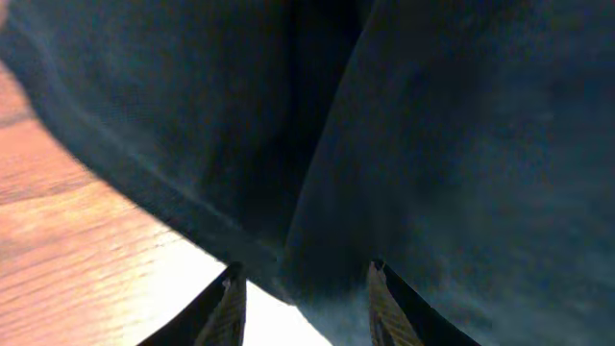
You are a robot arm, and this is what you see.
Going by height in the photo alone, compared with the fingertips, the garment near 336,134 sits higher.
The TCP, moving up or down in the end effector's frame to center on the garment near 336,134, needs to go 35 mm up.
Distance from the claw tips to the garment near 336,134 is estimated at 55 mm.
